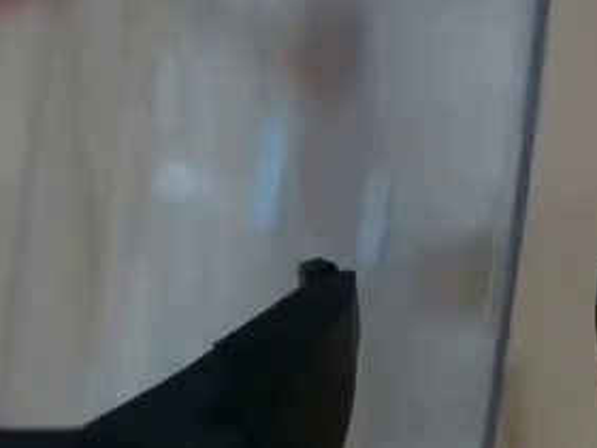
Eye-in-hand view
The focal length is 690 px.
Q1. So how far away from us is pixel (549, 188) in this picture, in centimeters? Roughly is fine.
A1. 26 cm

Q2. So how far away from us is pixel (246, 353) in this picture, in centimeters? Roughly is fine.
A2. 8 cm

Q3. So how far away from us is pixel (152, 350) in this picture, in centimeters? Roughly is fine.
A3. 32 cm

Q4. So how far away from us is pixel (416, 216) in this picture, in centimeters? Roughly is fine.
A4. 28 cm

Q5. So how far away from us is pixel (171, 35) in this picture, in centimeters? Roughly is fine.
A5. 31 cm

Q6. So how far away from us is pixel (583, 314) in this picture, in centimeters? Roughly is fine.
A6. 26 cm

